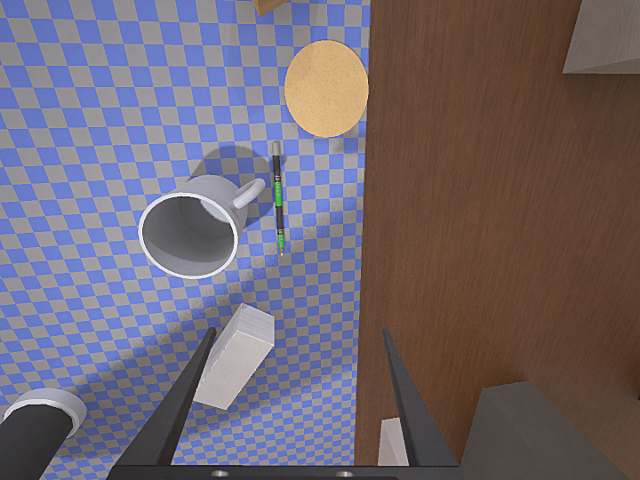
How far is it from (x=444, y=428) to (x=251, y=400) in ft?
6.022

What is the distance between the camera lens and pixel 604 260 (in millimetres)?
1401

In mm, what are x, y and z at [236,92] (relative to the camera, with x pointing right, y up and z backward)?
(-89, 158, -286)

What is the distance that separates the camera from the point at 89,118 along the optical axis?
275mm

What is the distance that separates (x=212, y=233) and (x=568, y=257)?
1.727m

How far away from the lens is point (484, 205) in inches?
45.94

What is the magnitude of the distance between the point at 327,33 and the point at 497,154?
1085 millimetres

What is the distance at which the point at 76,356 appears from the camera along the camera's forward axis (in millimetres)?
373

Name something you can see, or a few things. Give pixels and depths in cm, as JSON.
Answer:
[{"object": "mug", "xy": [196, 226], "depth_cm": 32.8}, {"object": "coaster", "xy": [326, 88], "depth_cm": 29.5}, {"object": "block", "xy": [236, 356], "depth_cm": 34.2}, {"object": "pen", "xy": [278, 195], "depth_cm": 32.6}]

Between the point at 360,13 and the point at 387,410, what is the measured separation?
1829 mm

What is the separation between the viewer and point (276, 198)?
327mm

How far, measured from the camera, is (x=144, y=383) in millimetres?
408

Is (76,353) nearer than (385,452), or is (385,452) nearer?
(76,353)

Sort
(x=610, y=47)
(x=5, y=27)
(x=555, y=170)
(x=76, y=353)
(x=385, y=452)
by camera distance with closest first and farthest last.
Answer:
(x=5, y=27)
(x=76, y=353)
(x=610, y=47)
(x=555, y=170)
(x=385, y=452)

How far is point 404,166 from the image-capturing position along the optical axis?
1046 millimetres

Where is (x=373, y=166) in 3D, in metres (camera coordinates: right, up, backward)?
(0.206, 0.281, -1.027)

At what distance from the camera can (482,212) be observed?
1.177m

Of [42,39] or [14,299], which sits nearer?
[42,39]
